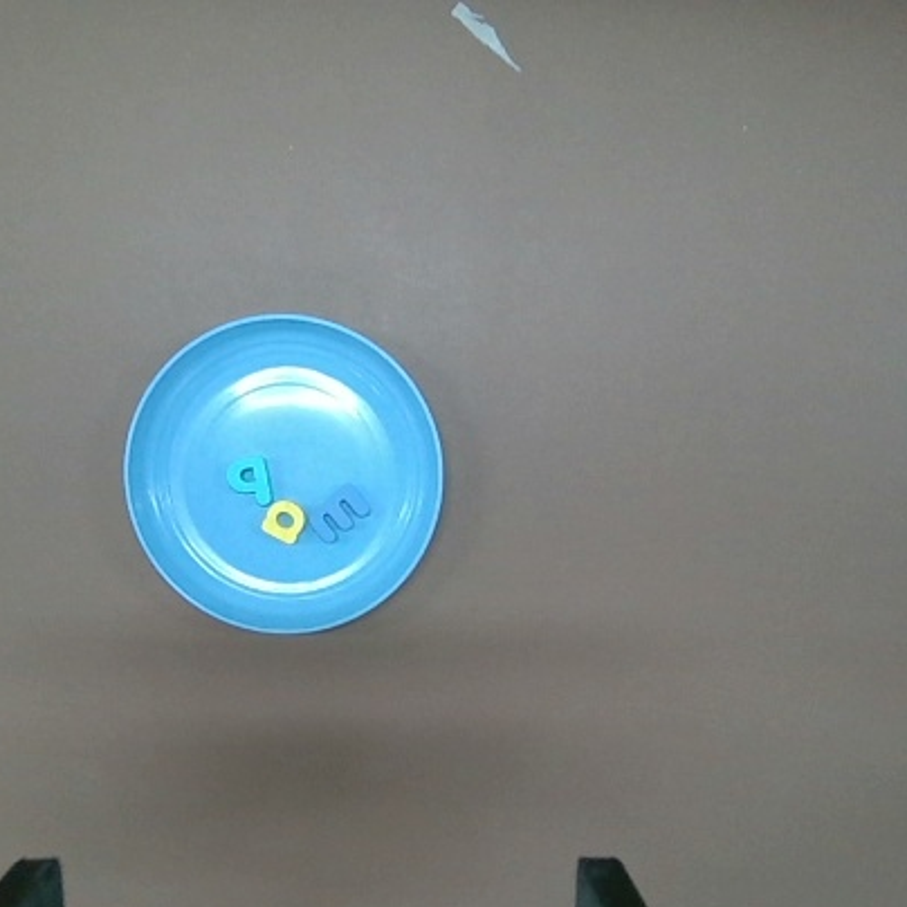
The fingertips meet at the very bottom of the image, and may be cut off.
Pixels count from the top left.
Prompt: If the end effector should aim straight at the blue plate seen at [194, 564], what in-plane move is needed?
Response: Left by 0.107 meters / up by 0.018 meters.

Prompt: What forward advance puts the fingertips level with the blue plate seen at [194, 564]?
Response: 0.395 meters.

